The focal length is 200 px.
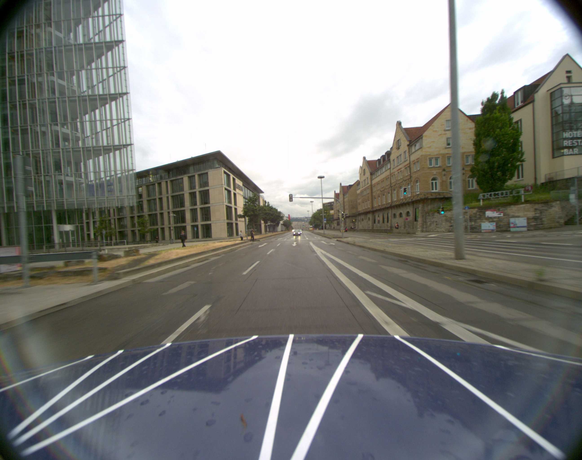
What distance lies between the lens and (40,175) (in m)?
30.1

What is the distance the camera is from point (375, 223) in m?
55.3

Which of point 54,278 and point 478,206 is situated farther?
point 478,206

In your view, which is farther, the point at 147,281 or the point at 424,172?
the point at 424,172

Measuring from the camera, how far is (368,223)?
59.4 meters

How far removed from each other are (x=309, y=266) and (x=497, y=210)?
2615 cm

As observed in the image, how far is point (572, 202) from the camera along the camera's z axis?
18.8 metres

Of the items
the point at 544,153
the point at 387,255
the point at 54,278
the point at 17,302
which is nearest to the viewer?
the point at 17,302

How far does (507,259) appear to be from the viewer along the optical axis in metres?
8.79

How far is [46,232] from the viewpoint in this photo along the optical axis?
30936 mm

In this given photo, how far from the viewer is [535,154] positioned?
26.4 meters

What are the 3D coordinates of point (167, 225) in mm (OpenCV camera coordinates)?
(-30107, -1545, 49222)

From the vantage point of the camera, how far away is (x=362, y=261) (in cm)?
958

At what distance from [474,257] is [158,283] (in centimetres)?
1321

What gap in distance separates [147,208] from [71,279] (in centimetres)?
5469

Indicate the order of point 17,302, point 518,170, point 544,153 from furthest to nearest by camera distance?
1. point 518,170
2. point 544,153
3. point 17,302

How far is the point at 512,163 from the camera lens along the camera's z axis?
24300 millimetres

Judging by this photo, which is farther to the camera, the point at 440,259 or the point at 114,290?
the point at 440,259

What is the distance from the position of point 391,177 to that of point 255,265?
1756 inches

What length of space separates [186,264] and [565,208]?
117 feet

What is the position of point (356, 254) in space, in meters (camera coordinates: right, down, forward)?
(3.79, 1.28, 12.02)

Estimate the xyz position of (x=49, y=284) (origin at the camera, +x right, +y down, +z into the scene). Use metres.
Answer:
(-7.80, 1.68, 6.58)

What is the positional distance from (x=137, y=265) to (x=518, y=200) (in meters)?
33.7
